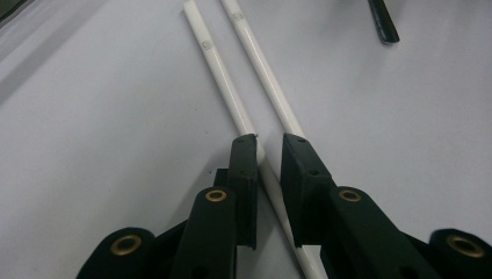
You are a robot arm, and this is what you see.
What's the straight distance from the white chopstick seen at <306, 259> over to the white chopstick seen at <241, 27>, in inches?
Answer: 4.7 in
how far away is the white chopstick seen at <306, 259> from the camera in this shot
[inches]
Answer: 3.9 in
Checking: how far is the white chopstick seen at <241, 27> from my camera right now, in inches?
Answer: 5.4 in
